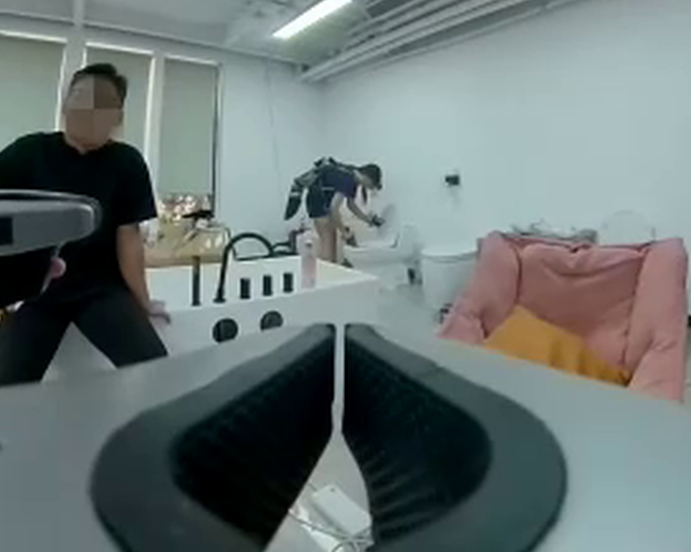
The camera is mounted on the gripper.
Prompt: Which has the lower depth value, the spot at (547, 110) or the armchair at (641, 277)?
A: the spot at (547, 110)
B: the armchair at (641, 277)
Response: B

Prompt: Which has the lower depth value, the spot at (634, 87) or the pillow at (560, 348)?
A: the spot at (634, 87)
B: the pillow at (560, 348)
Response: B

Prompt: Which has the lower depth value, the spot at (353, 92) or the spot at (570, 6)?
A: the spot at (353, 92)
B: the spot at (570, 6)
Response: B

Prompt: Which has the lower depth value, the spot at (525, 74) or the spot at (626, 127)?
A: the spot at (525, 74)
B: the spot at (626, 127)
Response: B

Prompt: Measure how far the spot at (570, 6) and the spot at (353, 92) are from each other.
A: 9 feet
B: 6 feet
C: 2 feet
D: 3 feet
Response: A

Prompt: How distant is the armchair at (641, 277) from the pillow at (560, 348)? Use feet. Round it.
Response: 1 foot

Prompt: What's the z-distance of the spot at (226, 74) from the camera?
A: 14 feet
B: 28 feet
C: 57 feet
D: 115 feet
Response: A

